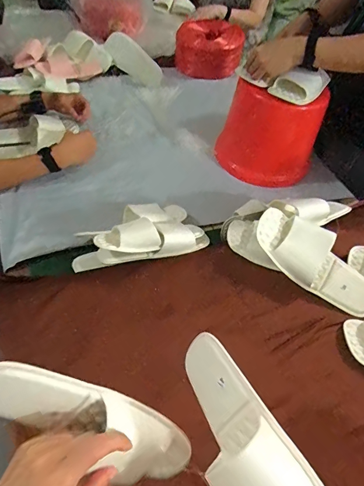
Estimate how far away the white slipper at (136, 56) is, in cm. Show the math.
Edge pixels: (108, 37), (157, 86)
True size parallel to the image plane ≈ 26.5 cm
Apparent size = sqrt((157 - 108)^2 + (86 - 37)^2) = 69 px
Focal length ≈ 370 px
Depth = focal length * true size / apparent size = 370 * 26.5 / 69 = 142.1 cm
